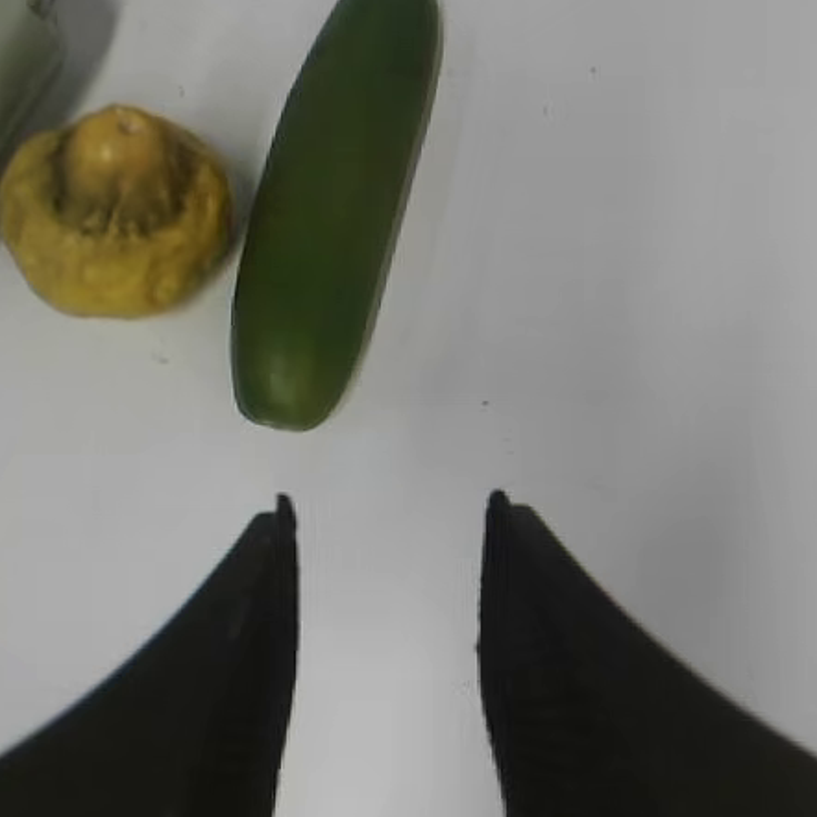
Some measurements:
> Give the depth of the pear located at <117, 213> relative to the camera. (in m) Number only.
0.274
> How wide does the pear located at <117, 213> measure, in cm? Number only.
7.3
